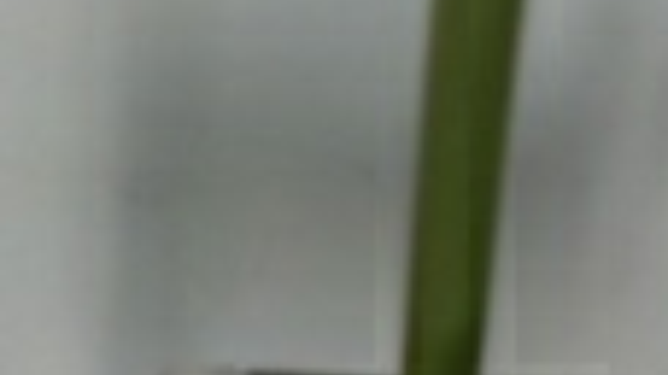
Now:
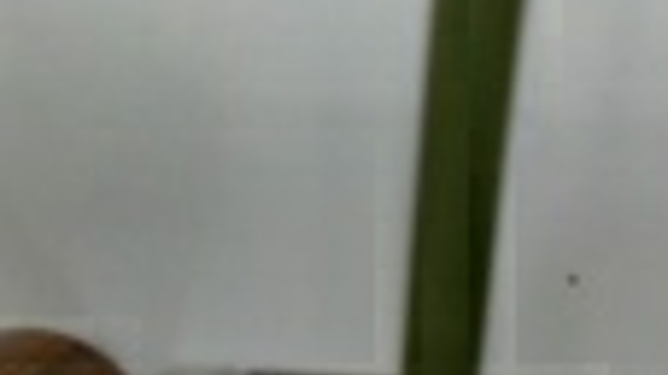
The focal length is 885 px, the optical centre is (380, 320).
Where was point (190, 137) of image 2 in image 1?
out of view
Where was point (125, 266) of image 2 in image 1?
out of view
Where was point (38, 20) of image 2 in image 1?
out of view
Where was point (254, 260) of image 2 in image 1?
out of view
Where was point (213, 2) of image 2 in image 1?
out of view
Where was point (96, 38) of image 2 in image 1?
out of view
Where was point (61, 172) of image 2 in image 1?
out of view
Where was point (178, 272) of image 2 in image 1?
out of view
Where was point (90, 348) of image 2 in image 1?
out of view
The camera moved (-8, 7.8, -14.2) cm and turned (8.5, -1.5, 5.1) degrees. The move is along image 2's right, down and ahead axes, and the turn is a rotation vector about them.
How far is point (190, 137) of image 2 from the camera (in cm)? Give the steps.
Same point in image 1: out of view, so can't triangulate
Depth ≈ 33.0 cm
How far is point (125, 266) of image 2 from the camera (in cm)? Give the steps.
Same point in image 1: out of view, so can't triangulate
Depth ≈ 34.5 cm
